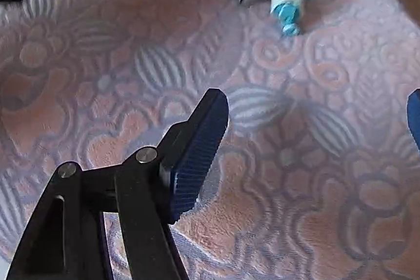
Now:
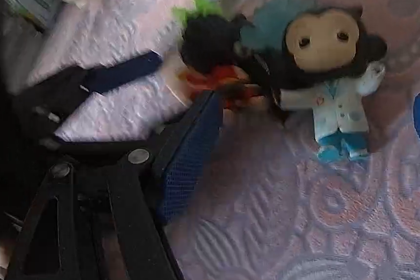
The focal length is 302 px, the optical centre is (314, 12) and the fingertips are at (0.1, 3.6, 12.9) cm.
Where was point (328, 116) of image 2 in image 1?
out of view
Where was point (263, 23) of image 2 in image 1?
out of view
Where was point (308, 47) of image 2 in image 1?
out of view
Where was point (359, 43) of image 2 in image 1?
out of view
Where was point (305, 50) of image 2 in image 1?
out of view
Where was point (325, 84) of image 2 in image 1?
out of view
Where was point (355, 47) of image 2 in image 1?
out of view
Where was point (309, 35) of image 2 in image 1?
out of view
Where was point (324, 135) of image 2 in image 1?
[283, 2]
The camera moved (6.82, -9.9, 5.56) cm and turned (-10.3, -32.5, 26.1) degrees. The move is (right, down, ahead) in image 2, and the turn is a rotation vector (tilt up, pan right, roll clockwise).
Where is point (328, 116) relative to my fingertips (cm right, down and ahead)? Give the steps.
In image 1: out of view, so can't triangulate
Depth ≈ 11.3 cm
Right of the camera = (x - centre x) * depth / focal length = (328 - 314) * 11.3 / 302 = 0.5 cm
Down from the camera = (y - centre y) * depth / focal length = (116 - 12) * 11.3 / 302 = 3.9 cm
From the fingertips = (right, down, depth) - fingertips = (0.5, 3.9, 11.3) - (0.1, 3.6, 12.9) = (0.4, 0.3, -1.6) cm
Would the fingertips close on that exact spot? yes
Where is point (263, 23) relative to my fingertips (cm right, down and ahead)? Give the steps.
In image 1: out of view, so can't triangulate
Depth ≈ 15.3 cm
Right of the camera = (x - centre x) * depth / focal length = (263 - 314) * 15.3 / 302 = -2.6 cm
Down from the camera = (y - centre y) * depth / focal length = (23 - 12) * 15.3 / 302 = 0.6 cm
From the fingertips = (right, down, depth) - fingertips = (-2.6, 0.6, 15.3) - (0.1, 3.6, 12.9) = (-2.7, -3.0, 2.4) cm
Would the fingertips close on that exact spot? no
